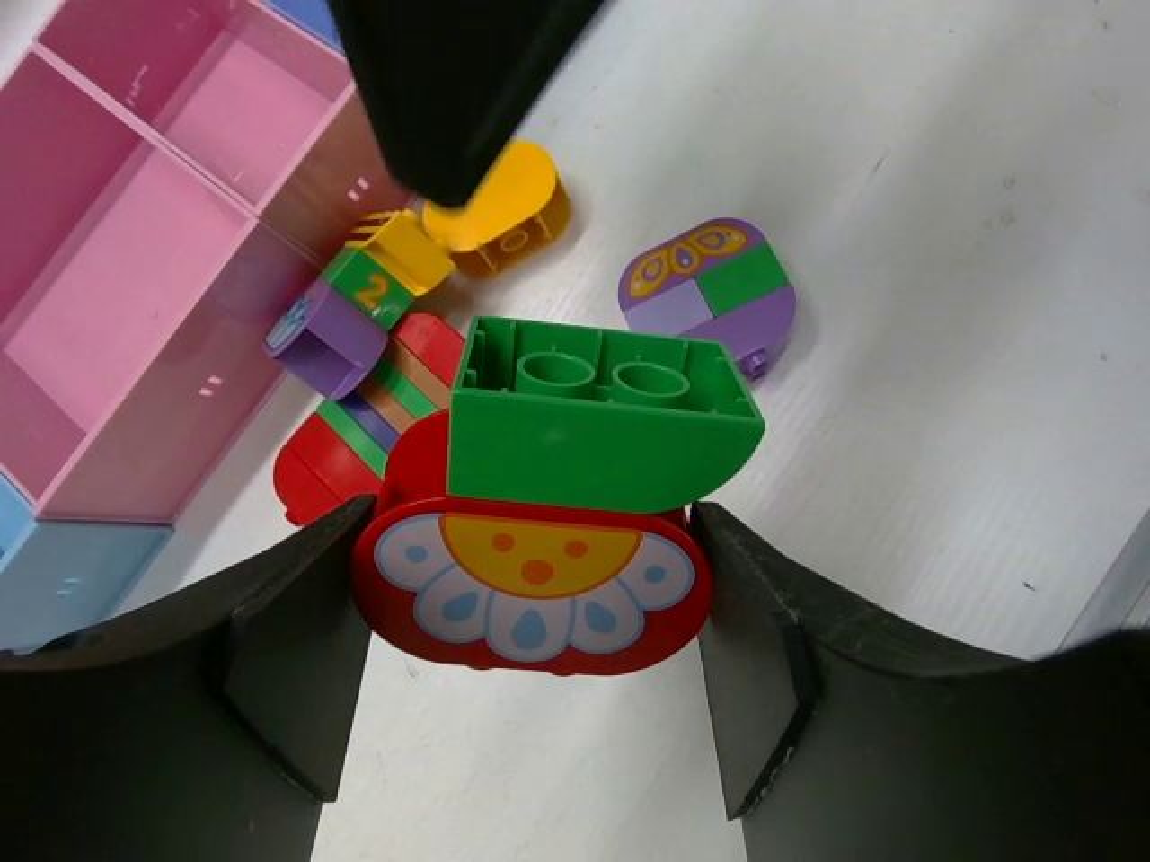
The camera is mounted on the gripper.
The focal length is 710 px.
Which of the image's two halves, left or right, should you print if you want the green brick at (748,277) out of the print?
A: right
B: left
B
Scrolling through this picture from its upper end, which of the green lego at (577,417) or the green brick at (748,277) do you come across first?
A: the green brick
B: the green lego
A
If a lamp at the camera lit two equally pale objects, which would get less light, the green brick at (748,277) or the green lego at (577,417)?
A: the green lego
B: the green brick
B
